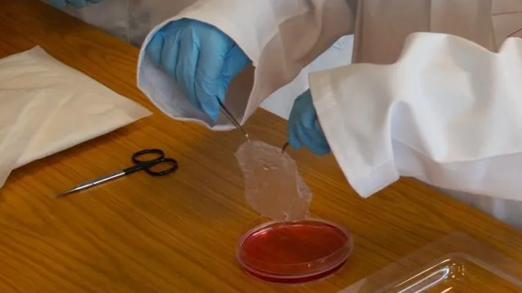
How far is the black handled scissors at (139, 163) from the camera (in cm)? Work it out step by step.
Edge pixels: (58, 194), (176, 169)
Physical size across the view ≈ 12.6 cm
Size in the image = √((176 - 58)² + (194 - 169)²) = 121 px
Focal length ≈ 1090 px
Distance = focal length × physical size / size in the image = 1090 × 12.6 / 121 = 113.5 cm
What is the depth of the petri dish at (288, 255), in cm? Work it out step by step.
Edge pixels: (237, 255), (352, 249)
Physical size across the view ≈ 10.4 cm
Size in the image = √((352 - 237)² + (255 - 249)²) = 115 px
Distance = focal length × physical size / size in the image = 1090 × 10.4 / 115 = 98.6 cm
